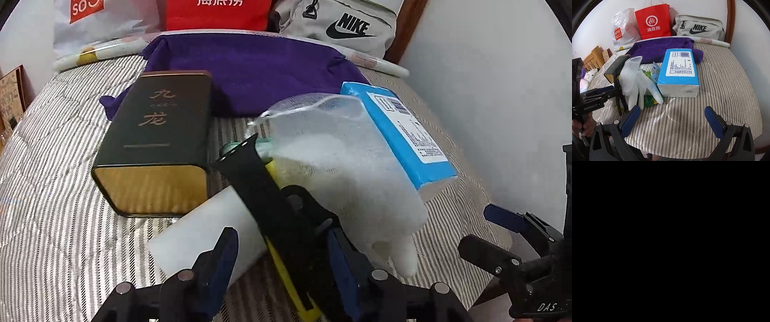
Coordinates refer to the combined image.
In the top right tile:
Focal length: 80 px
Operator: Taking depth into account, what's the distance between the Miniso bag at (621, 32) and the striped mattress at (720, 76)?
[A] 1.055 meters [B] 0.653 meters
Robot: B
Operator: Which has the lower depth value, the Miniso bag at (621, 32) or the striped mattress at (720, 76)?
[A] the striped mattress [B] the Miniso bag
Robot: A
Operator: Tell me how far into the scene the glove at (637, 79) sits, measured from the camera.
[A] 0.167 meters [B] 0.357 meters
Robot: A
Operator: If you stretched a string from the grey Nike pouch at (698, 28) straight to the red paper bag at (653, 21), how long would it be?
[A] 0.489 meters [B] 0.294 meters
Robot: B
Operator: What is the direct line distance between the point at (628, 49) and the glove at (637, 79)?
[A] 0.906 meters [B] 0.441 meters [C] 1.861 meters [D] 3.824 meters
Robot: B
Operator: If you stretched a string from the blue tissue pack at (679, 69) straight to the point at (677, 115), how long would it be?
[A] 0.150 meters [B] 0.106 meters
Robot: B
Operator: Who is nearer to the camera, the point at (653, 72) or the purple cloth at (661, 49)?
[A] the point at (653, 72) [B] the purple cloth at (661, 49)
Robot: A
